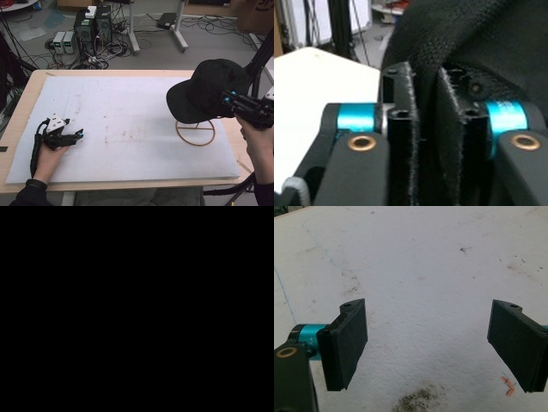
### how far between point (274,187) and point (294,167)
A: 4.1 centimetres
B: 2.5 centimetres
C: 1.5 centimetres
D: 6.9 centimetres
A

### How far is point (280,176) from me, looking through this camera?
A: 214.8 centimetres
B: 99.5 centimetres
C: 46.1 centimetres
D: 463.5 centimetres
C

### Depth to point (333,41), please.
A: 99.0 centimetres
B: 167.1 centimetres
B

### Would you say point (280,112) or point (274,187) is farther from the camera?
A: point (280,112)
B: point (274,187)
A

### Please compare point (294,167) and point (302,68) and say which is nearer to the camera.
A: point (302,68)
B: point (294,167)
B

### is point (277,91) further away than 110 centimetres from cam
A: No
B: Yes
A

